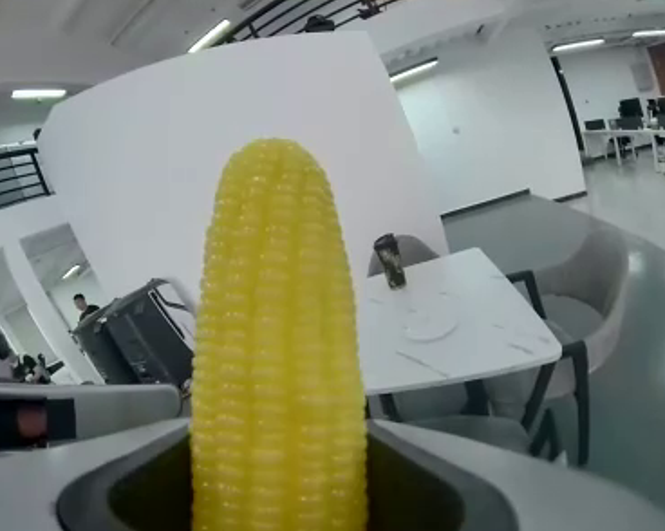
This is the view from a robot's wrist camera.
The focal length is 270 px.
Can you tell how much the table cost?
No, I can't tell its price.
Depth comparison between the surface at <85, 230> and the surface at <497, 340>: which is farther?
surface at <85, 230>
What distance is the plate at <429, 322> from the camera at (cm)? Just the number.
74
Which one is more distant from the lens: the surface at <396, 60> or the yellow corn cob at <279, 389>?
surface at <396, 60>
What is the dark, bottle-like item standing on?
It is standing on the white marble-patterned table.
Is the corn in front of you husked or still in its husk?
Husked, with kernels exposed.
